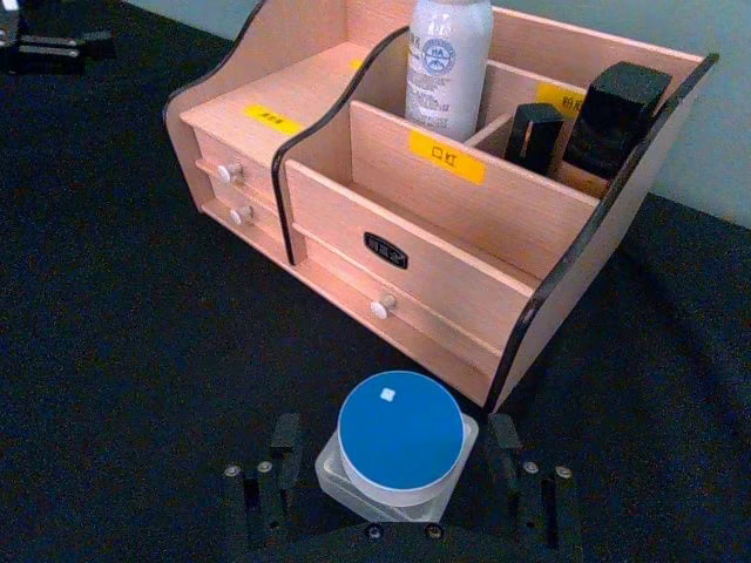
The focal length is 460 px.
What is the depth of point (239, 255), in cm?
34.4
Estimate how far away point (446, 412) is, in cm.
19.2
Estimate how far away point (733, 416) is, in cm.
25.0
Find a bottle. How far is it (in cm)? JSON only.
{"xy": [450, 29], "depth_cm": 23.1}
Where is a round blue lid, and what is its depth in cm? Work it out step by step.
Pixel: (400, 421)
Edges: (338, 430), (462, 430)
Span in the image = 462 - 338 = 124 px
Physical span ≈ 5.1 cm
Distance = focal length · physical span / span in the image = 460 · 5.1 / 124 = 18.9 cm
